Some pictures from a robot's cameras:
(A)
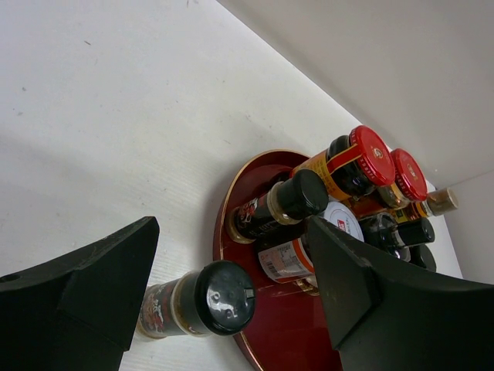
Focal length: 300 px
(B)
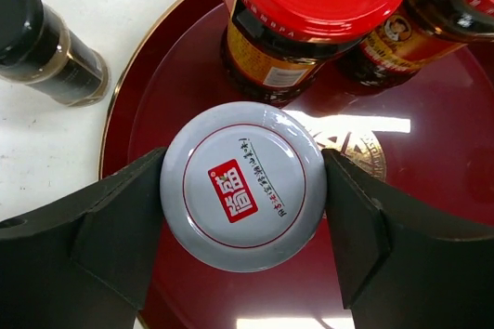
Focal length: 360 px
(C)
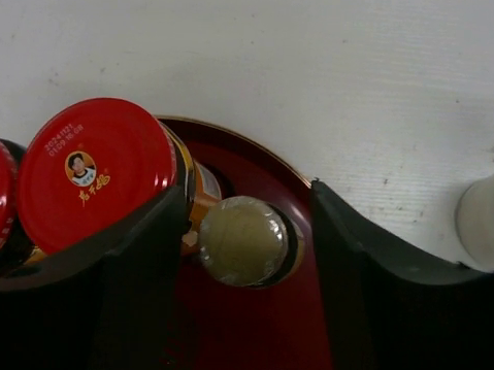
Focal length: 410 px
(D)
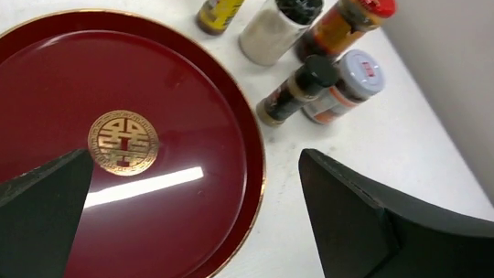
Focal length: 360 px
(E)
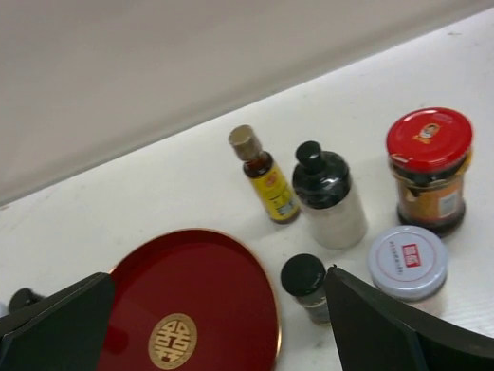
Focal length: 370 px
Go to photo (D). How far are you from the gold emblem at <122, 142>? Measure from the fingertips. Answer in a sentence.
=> Distance is 224 millimeters.
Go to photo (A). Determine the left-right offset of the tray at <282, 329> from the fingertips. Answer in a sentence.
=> It comes to 47 millimeters right.
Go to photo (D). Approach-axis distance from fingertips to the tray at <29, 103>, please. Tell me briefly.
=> About 143 millimeters.
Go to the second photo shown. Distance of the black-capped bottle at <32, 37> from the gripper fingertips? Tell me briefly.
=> Approximately 98 millimeters.
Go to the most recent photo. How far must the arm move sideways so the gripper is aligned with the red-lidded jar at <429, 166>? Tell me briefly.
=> About 166 millimeters right.
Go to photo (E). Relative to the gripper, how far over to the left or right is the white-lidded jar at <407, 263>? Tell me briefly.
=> Best guess: 151 millimeters right.
